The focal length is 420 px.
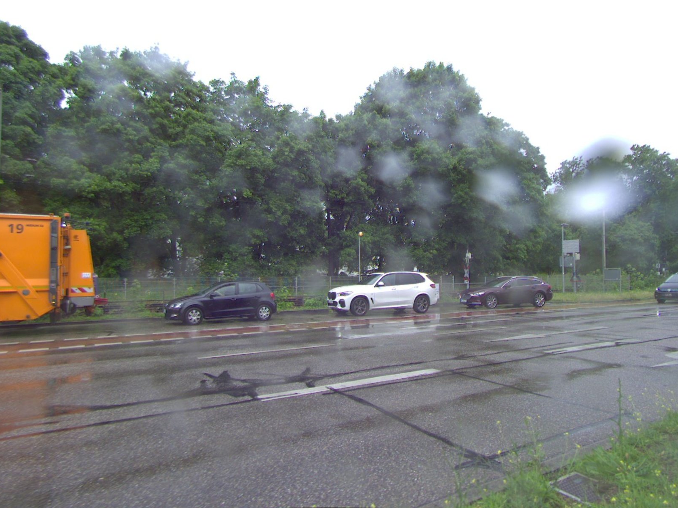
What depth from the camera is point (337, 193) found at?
34.8 meters

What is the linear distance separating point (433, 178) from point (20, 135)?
29914 mm

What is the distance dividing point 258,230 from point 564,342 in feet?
77.8

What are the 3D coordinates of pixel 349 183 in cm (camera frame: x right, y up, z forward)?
(86, 554, 3438)

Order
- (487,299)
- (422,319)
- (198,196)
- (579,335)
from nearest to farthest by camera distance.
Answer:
1. (579,335)
2. (422,319)
3. (487,299)
4. (198,196)

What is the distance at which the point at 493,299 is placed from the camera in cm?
1990

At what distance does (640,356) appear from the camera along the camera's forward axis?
700 centimetres

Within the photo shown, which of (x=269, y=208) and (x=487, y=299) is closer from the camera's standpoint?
(x=487, y=299)

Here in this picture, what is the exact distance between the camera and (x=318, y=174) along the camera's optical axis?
1278 inches

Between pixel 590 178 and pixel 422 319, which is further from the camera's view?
pixel 590 178

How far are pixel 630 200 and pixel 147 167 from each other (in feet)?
206

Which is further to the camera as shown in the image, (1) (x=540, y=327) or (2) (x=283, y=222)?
(2) (x=283, y=222)

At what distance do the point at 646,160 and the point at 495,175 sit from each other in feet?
124

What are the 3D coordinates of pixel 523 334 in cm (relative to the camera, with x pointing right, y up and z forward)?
(420, -177, 953)

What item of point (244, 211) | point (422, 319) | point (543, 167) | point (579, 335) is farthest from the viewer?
point (543, 167)

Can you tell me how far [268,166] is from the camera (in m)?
30.1

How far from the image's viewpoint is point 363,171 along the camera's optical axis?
35.5 m

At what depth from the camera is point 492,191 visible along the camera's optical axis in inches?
1441

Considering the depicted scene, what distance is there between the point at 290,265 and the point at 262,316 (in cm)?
1623

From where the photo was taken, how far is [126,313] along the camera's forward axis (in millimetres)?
15316

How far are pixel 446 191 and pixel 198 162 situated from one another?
66.6 ft

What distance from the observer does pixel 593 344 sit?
802 centimetres

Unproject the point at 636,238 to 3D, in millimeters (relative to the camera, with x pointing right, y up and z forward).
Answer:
(39216, 1991, 55525)
